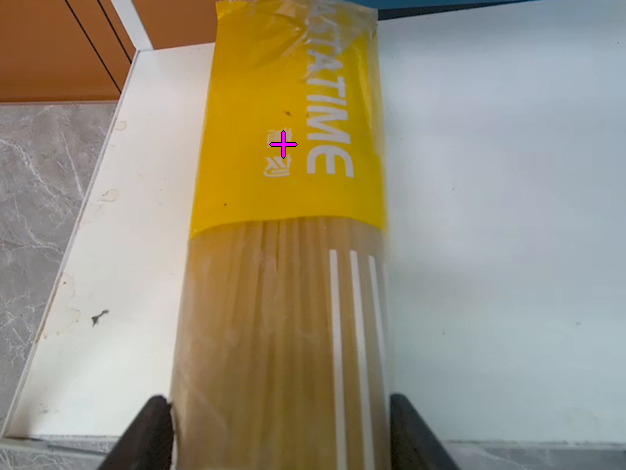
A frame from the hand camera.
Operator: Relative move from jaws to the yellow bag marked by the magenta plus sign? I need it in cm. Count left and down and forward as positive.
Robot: (-0.2, -3.9, +7.0)
